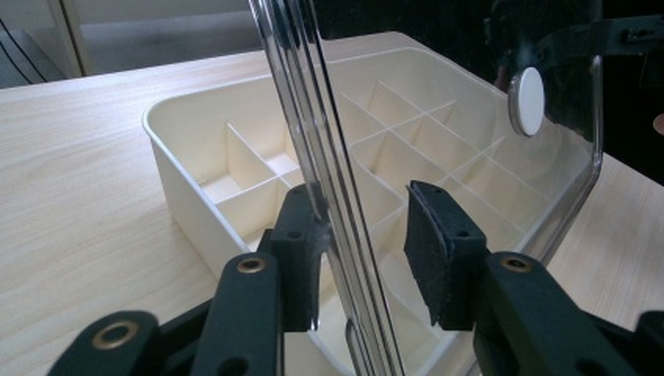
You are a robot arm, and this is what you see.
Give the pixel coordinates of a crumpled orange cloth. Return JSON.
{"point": null}
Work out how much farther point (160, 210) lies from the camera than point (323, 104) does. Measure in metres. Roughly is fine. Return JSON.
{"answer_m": 0.17}
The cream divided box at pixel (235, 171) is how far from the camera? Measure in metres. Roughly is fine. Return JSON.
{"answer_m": 0.26}
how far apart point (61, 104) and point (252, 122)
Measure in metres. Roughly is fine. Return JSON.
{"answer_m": 0.17}
